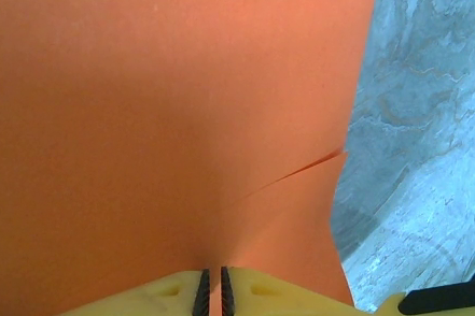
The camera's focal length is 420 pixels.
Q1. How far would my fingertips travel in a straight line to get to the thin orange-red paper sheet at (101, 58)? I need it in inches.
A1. 2.3 inches

